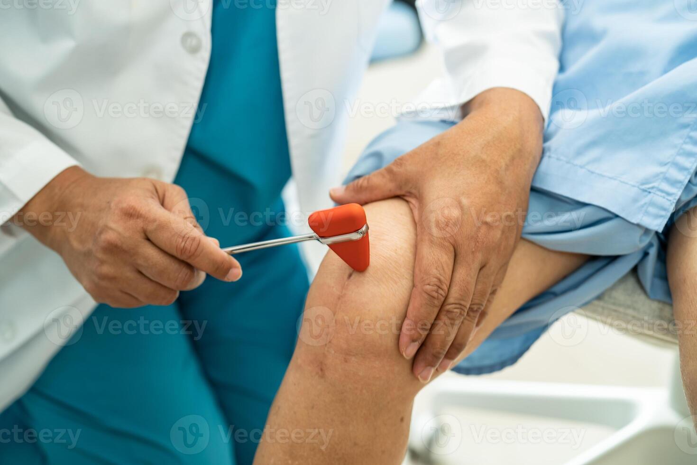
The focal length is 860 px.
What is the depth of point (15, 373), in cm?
66.5
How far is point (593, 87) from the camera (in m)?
0.621
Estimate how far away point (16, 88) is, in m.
0.630
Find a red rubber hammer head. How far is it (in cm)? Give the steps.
Pixel: (344, 227)
Endpoints: (327, 209), (367, 267)
Size in the image = sqrt((367 - 327)^2 + (267 - 209)^2) = 70 px
Physical size ≈ 4.3 cm
Distance = focal length * physical size / size in the image = 860 * 4.3 / 70 = 52.8 cm
